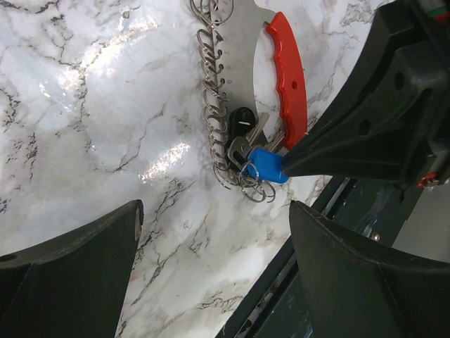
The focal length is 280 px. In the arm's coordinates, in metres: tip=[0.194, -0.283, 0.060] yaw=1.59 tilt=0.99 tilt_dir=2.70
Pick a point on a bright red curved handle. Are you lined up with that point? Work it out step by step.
Bright red curved handle: pixel (289, 84)
Spot straight below the gripper: (177, 197)
Offset right in the picture ≈ 0.098 m
Offset up in the picture ≈ 0.090 m
Picture right, in the arm's axes = (cos(yaw), sin(yaw)) = (cos(1.59), sin(1.59)) = (-0.019, 1.000)
Picture up, in the arm's axes = (-sin(yaw), cos(yaw)) = (-1.000, -0.019)
Move = offset right × picture right + offset up × picture up = 0.098 × (-0.019, 1.000) + 0.090 × (-1.000, -0.019) = (-0.092, 0.096) m
Goal = tip + move = (0.194, -0.283) + (-0.092, 0.096) = (0.102, -0.187) m
Distance to move = √((-0.092)² + 0.096²) = 0.133 m
Lined up (within 0.02 m)? 0.133 ≥ 0.02, so no
